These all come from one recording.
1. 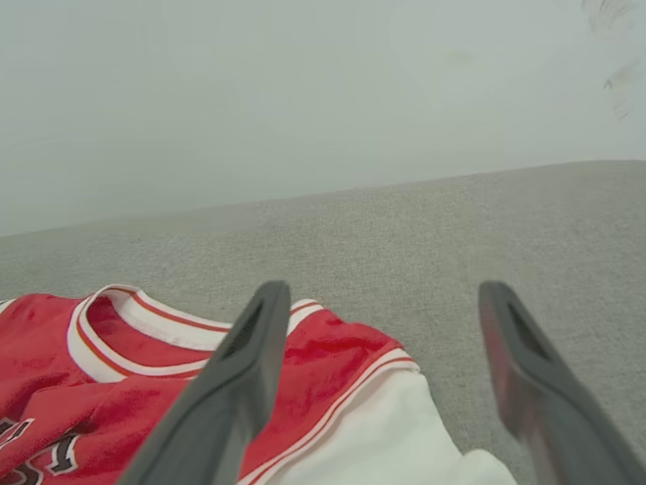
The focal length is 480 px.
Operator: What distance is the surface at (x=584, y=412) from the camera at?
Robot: 7 cm
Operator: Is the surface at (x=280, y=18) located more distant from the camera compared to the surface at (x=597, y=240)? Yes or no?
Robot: yes
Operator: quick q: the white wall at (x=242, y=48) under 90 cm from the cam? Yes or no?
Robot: yes
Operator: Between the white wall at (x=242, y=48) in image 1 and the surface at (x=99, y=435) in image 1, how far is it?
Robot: 47 cm
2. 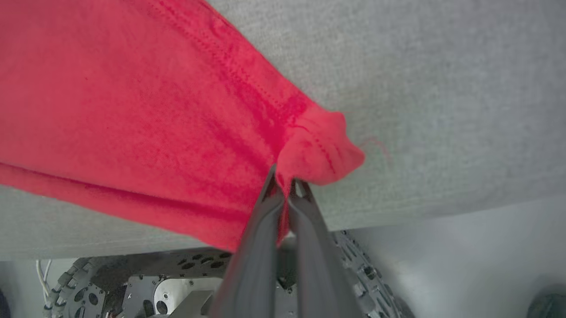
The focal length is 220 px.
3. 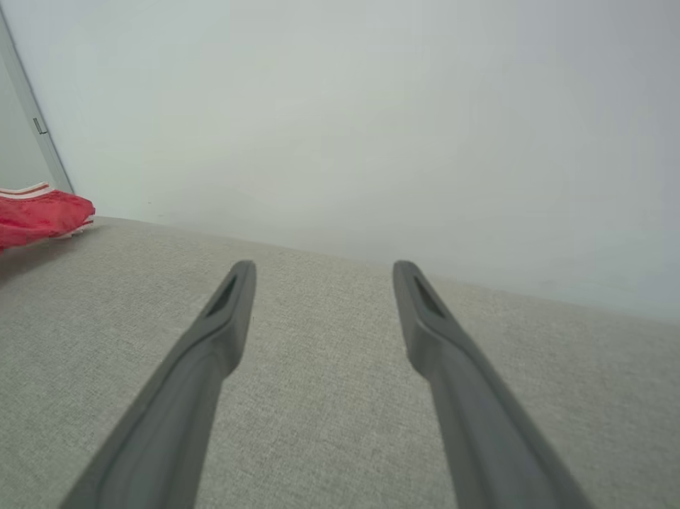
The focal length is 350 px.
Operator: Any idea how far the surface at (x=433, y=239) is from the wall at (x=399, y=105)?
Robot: 20 cm
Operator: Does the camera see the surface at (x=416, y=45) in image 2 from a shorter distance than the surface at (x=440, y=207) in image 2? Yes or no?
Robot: yes
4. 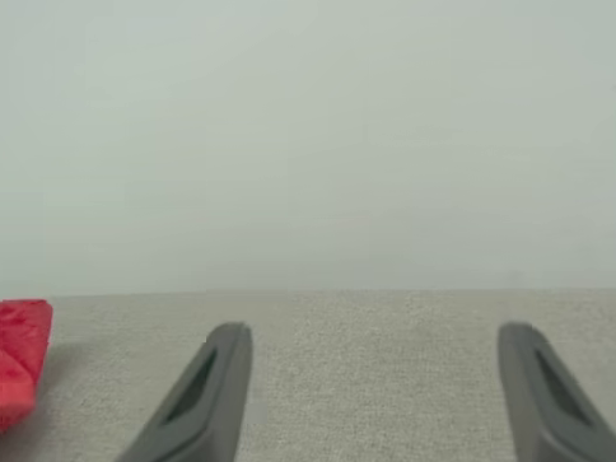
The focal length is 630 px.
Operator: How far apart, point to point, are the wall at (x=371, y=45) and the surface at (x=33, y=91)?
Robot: 35 cm
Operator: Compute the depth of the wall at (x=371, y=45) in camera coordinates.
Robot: 58 cm
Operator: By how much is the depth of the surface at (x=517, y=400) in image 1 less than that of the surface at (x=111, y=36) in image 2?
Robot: 4 cm
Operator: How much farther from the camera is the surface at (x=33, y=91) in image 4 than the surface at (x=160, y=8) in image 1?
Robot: 12 cm
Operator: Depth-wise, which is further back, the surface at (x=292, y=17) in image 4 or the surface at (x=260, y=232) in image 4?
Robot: the surface at (x=260, y=232) in image 4
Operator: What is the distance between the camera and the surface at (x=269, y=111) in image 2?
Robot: 12 cm
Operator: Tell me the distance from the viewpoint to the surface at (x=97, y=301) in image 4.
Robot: 53 cm
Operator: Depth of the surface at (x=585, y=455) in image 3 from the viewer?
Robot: 19 cm
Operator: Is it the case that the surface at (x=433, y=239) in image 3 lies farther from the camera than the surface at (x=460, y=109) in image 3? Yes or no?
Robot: yes
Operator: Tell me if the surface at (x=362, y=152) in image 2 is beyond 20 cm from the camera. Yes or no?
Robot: no
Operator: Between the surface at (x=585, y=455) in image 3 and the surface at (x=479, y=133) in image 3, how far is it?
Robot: 37 cm
